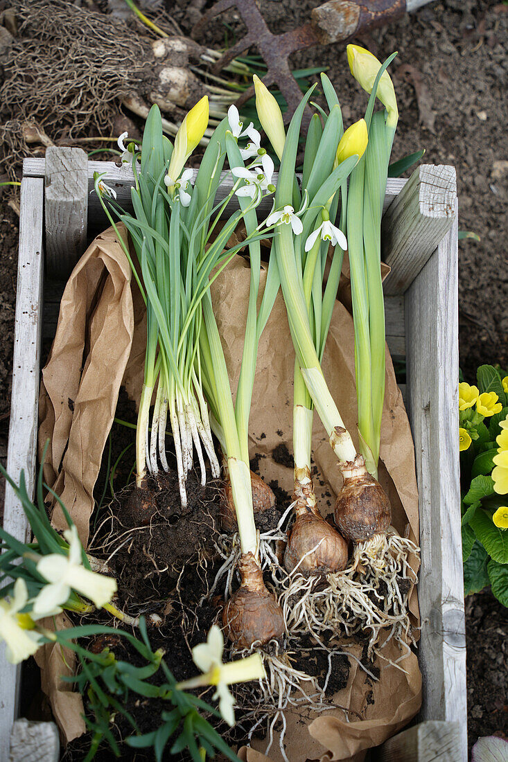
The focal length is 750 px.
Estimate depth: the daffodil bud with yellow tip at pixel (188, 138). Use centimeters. approx. 47.0 cm
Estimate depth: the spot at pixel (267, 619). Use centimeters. approx. 47.9 cm
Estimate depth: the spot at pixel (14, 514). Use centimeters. approx. 46.2 cm
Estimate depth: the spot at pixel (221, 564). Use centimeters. approx. 51.7 cm
